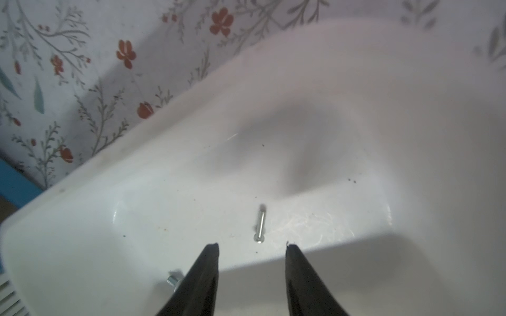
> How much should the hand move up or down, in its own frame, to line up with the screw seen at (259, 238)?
22 mm down
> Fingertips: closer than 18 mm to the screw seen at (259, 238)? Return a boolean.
false
